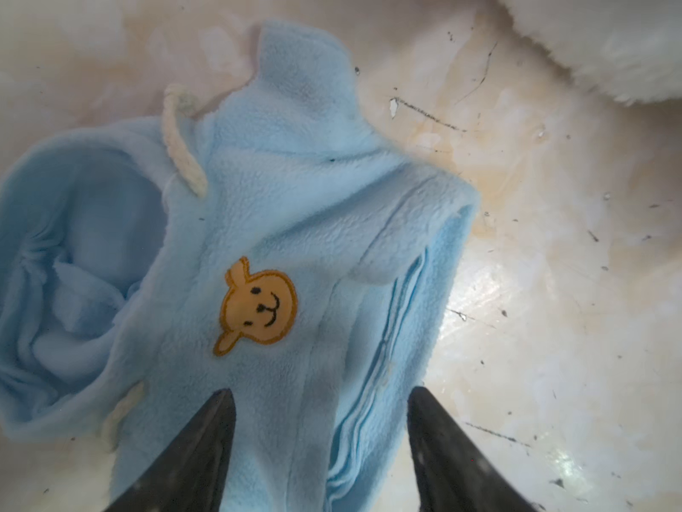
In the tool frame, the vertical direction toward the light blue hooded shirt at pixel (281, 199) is up.
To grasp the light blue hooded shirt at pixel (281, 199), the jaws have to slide left.
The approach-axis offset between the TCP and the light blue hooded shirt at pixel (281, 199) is 1.3 inches.
